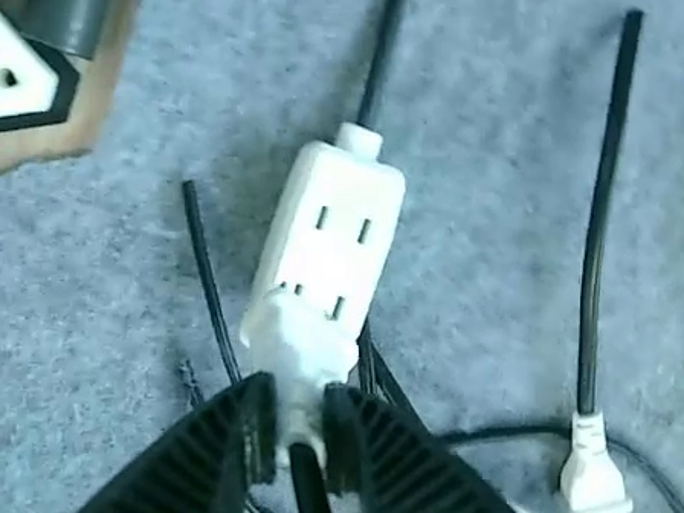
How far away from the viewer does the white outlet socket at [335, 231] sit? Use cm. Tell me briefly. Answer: Roughly 17.9 centimeters from the viewpoint.
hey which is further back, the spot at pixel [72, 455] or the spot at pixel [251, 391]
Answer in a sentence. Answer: It's the spot at pixel [72, 455].
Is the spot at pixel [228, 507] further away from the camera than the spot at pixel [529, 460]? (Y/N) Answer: N
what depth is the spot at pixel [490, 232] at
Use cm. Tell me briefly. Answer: 21.5 centimeters or so.
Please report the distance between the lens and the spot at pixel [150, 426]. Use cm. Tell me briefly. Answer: Approximately 20.7 centimeters.
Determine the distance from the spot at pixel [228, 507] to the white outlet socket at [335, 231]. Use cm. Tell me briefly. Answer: Close to 9.2 centimeters.
